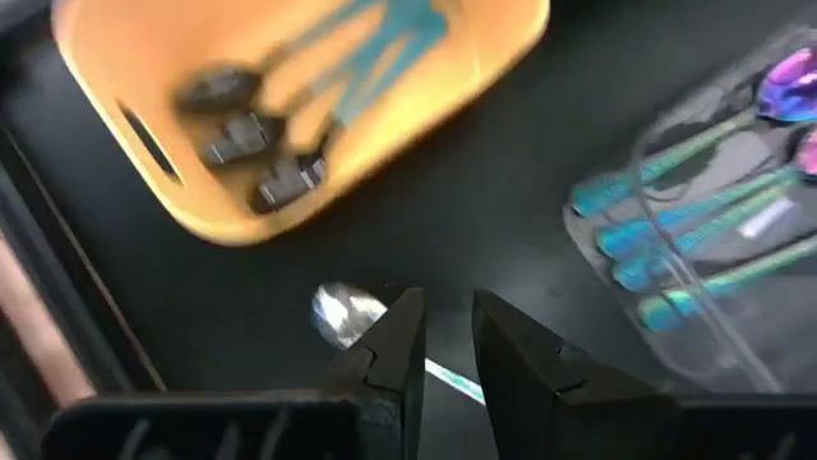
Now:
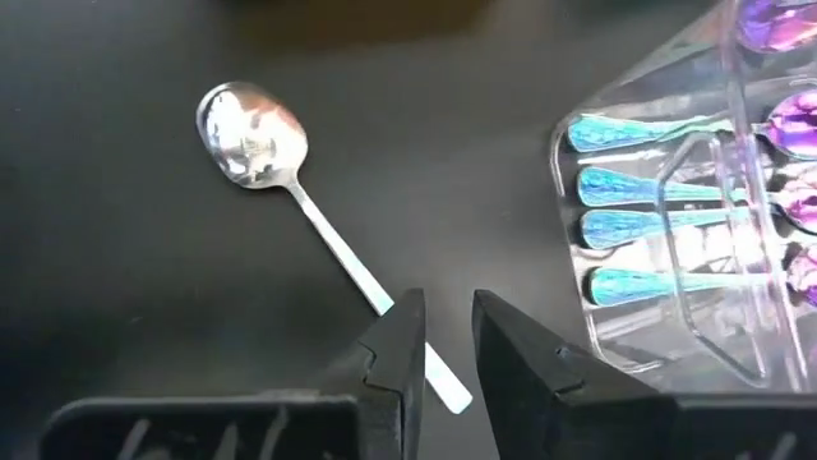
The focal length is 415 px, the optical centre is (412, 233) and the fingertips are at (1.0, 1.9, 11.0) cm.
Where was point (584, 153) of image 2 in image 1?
[590, 218]
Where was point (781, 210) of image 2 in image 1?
[805, 172]
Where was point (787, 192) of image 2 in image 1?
[801, 152]
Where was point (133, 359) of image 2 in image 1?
out of view
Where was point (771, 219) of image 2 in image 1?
[796, 185]
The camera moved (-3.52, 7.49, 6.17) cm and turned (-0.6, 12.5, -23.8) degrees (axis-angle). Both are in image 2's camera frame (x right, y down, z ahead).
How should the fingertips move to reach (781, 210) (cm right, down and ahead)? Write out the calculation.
Match in image 1: (805, 172)
Lens distortion: small
With the camera's turn undone = (805, 172) rotated by (0.6, -12.5, 23.8) degrees = (656, 299)
Disparity in x = 656 − 781 = -125 px
Pixels from centre = 656 − 412 = 244 px
Depth = (focal length × move right − pixels from centre × move ahead) ÷ disparity = (415 × (-3.52) − 244 × 6.17) ÷ (-125) = (-1460.8 − 1505.48) ÷ (-125) = -2966.28 ÷ (-125) = 23.7 cm
Right of the camera ≈ 21.4 cm
Down from the camera ≈ -1.4 cm
From the fingertips = (right, down, depth) − fingertips = (21.4, -1.4, 23.7) − (1.0, 1.9, 11.0) = (20.4, -3.3, 12.7) cm
Between the fingers? no
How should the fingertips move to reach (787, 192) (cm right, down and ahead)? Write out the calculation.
Match in image 1: (801, 152)
Lens distortion: small
With the camera's turn undone = (801, 152) rotated by (0.6, -12.5, 23.8) degrees = (660, 282)
Disparity in x = 660 − 787 = -127 px
Pixels from centre = 660 − 412 = 248 px
Depth = (focal length × move right − pixels from centre × move ahead) ÷ disparity = (415 × (-3.52) − 248 × 6.17) ÷ (-127) = (-1460.8 − 1530.16) ÷ (-127) = -2990.96 ÷ (-127) = 23.6 cm
Right of the camera ≈ 21.6 cm
Down from the camera ≈ -2.4 cm
From the fingertips = (right, down, depth) − fingertips = (21.6, -2.4, 23.6) − (1.0, 1.9, 11.0) = (20.6, -4.3, 12.6) cm
Between the fingers? no
